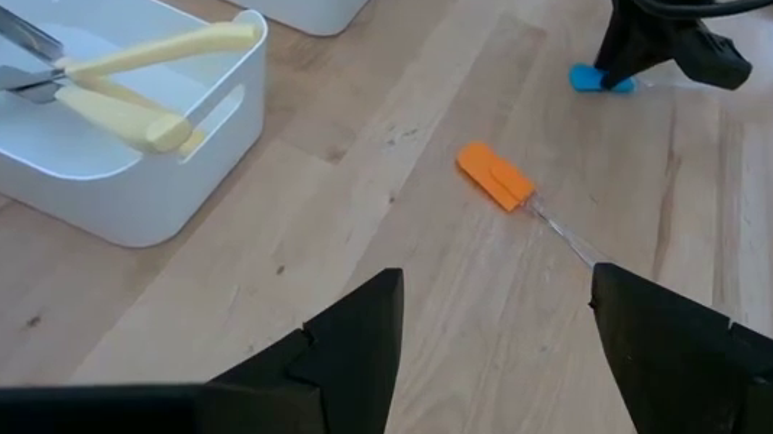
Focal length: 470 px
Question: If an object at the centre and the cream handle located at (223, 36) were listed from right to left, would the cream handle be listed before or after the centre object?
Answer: after

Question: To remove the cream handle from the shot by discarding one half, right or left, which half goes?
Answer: left

